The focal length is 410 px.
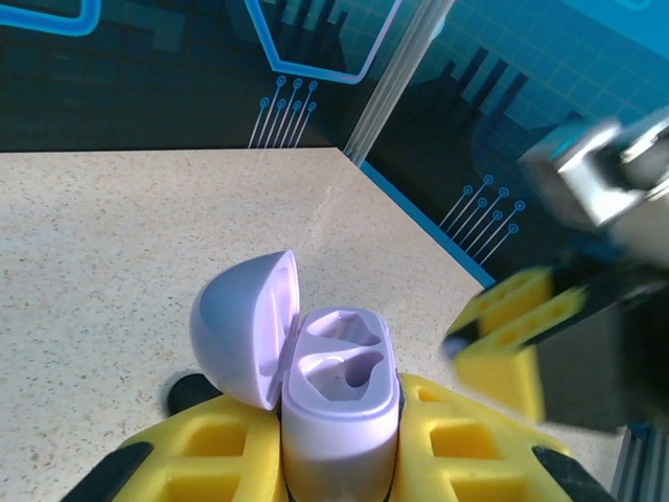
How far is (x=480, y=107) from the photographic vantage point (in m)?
0.731

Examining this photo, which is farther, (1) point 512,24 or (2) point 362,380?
(1) point 512,24

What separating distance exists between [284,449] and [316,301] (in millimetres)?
438

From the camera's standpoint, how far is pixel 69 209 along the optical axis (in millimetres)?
440

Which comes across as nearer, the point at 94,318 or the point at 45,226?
the point at 94,318

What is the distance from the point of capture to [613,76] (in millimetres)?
597

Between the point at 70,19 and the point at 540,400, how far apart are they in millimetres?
532

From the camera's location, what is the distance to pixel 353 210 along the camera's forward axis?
2.333 ft

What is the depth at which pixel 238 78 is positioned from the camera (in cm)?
60.2

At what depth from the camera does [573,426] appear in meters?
0.168

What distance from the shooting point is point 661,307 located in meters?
0.157

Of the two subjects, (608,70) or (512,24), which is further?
(512,24)

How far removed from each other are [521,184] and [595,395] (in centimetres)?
61.5

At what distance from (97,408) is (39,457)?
45 millimetres

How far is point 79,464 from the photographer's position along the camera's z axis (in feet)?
0.922

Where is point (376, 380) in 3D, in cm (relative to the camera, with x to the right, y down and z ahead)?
(0.7, 2.2, 7.0)

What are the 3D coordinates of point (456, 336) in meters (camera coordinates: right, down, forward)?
(0.062, 0.044, 0.207)

